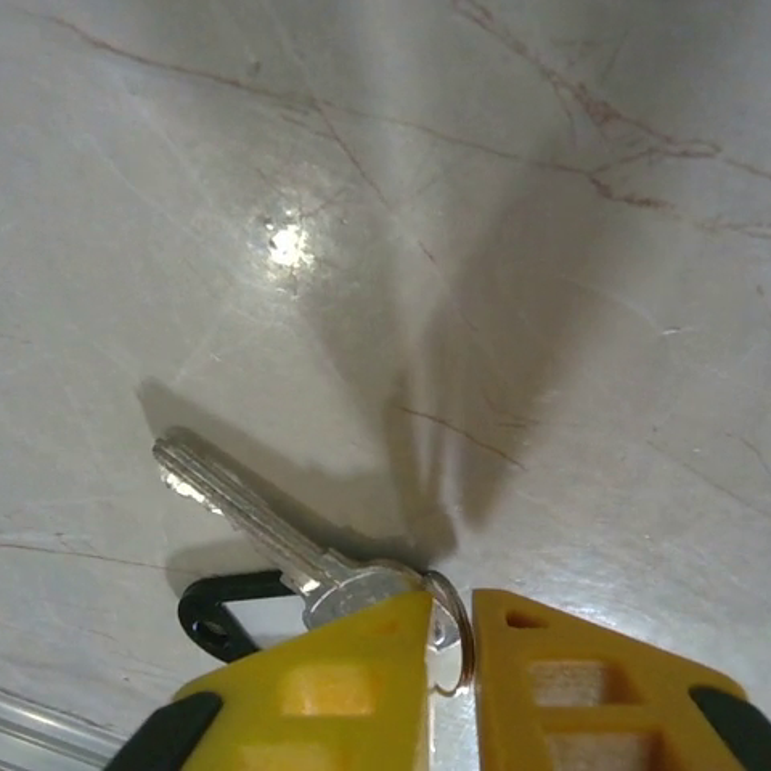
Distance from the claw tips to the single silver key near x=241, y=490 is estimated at 37 millimeters.
